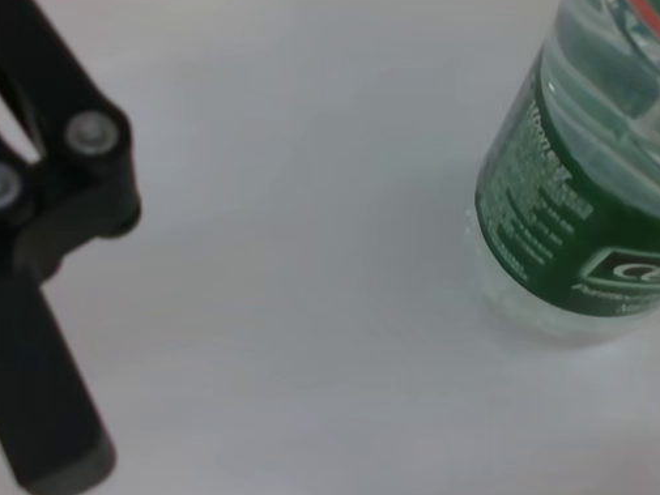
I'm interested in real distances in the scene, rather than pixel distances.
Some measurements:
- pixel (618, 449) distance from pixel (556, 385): 2.3 centimeters.
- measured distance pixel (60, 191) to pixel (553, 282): 13.1 centimeters.
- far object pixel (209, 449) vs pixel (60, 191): Pixel (209, 449).
